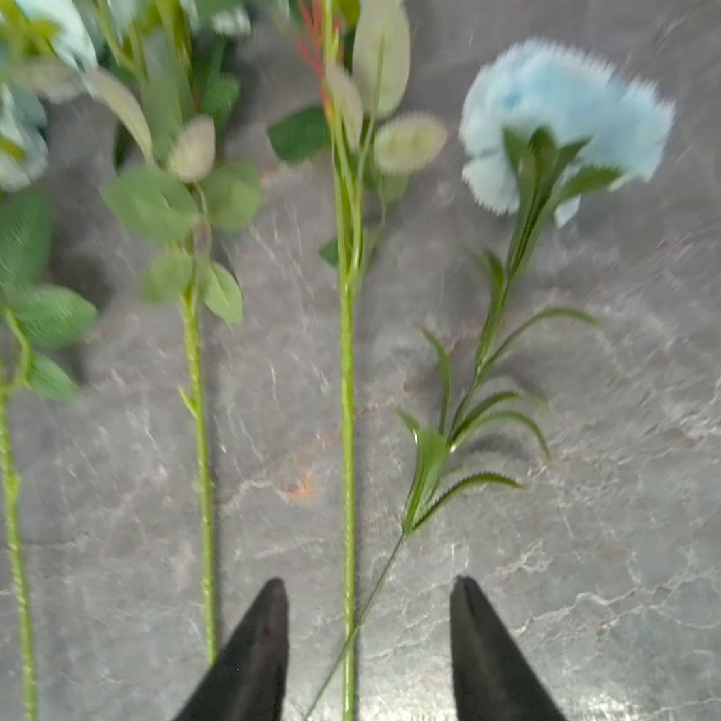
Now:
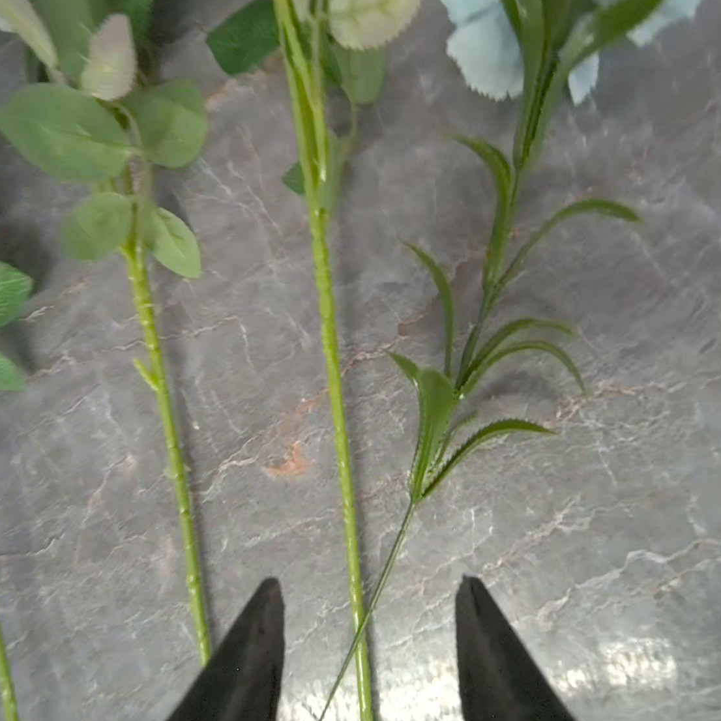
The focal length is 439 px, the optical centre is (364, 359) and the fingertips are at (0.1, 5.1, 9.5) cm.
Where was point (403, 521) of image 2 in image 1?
[394, 549]
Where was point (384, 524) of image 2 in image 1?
[377, 549]
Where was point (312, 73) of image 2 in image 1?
[355, 186]
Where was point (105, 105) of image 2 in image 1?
[183, 182]
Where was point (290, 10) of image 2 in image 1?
[342, 137]
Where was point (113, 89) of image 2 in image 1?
[192, 173]
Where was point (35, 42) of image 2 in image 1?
[136, 131]
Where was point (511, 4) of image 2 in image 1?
[512, 159]
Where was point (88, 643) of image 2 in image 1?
[105, 631]
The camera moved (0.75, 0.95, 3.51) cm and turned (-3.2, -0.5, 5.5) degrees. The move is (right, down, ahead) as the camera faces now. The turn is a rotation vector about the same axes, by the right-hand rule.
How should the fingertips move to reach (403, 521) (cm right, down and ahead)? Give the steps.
Match in image 1: (394, 549)
Lens distortion: small, but non-square pixels can throw off triangulation
Depth ≈ 16.0 cm
Right of the camera ≈ 1.4 cm
Down from the camera ≈ 5.5 cm
Offset = (right, down, depth) - fingertips = (1.4, 5.5, 16.0) - (0.1, 5.1, 9.5) = (1.3, 0.4, 6.5) cm
Between the fingers? no
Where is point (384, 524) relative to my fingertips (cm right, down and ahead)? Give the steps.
Match in image 1: (377, 549)
Lens distortion: small
Without the rotation = (377, 549) rotated by (3.2, 0.5, -5.5) degrees = (397, 518)
Shift in x = 397 - 384 = 13 px
Pixels from centre = 397 - 364 = 33 px
Depth = (focal length · move right - pixels from centre · move ahead) / shift = (439 · 0.75 - 33 · 3.51) / 13 = (329.25 - 115.83) / 13 = 213.42 / 13 = 16.4 cm
Right of the camera ≈ 0.7 cm
Down from the camera ≈ 5.7 cm
Offset = (right, down, depth) - fingertips = (0.7, 5.7, 16.4) - (0.1, 5.1, 9.5) = (0.6, 0.6, 6.9) cm
Between the fingers? no
